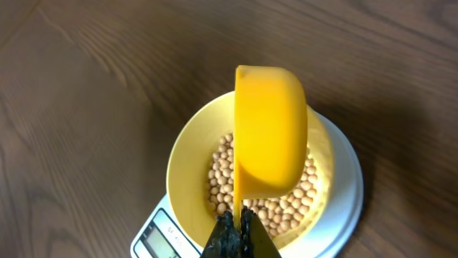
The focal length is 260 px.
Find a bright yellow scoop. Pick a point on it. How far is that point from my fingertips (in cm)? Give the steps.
Where the fingertips would meet: pixel (230, 239), depth ≈ 9.5 cm
Bright yellow scoop: pixel (271, 125), depth ≈ 10.0 cm
Forward = object depth - fingertip depth = 10.0 - 9.5 = 0.5 cm
Right of the fingertips ≈ 1.6 cm
Down from the fingertips ≈ -4.2 cm
Distance = √(forward² + right² + down²) = √(0.5² + 1.6² + (-4.2)²) = 4.5 cm
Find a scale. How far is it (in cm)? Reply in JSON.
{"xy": [165, 252], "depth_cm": 24.9}
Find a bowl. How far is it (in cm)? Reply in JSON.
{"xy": [210, 124], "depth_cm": 21.4}
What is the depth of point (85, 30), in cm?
51.2
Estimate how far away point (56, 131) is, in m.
0.426
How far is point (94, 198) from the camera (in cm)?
33.7
